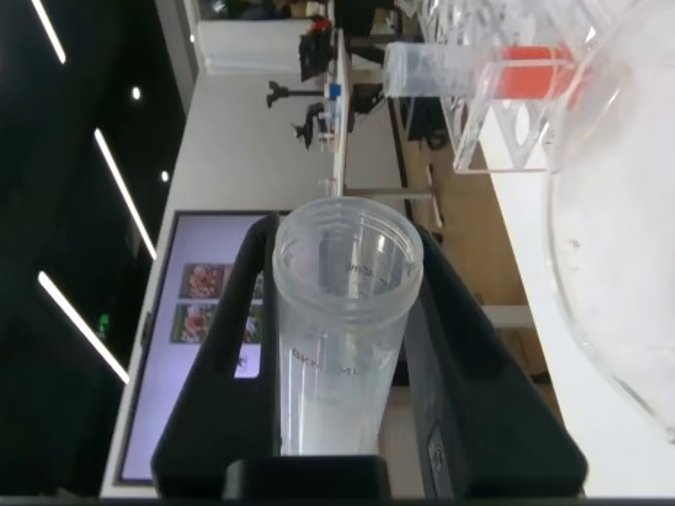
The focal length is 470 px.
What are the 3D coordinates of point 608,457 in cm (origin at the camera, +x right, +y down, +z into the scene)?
(15.3, 11.6, 27.9)

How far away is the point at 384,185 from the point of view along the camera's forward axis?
4.371m

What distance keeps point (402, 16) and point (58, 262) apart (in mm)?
3745

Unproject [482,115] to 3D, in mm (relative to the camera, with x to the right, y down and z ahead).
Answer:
(85, -81, 284)

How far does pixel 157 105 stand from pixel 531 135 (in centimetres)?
640.4

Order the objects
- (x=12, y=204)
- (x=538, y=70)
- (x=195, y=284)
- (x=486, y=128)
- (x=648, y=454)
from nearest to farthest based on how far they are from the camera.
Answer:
(x=648, y=454)
(x=538, y=70)
(x=486, y=128)
(x=195, y=284)
(x=12, y=204)

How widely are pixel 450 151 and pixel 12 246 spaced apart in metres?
3.599

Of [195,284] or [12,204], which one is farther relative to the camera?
[12,204]

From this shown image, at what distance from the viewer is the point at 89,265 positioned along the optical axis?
469.9 centimetres

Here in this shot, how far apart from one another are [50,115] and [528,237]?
4.912 m

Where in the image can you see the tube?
[341, 333]

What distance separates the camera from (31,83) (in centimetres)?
394.7

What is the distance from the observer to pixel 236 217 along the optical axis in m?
3.516

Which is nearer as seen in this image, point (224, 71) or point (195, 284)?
point (195, 284)

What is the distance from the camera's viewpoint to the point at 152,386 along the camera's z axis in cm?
278.7

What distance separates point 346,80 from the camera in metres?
2.304

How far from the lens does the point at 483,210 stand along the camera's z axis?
2.448 m

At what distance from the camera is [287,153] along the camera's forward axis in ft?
13.342
